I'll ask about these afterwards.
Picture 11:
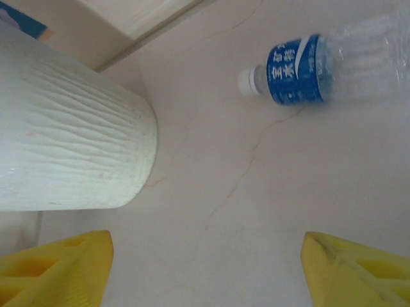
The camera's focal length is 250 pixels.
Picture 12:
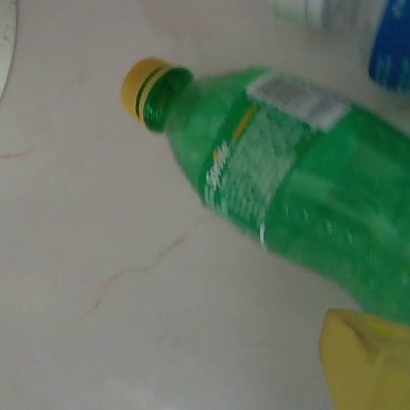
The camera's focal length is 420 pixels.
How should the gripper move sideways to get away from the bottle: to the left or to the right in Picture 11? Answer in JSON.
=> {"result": "left"}
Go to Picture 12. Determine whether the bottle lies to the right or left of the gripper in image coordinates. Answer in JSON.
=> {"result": "right"}
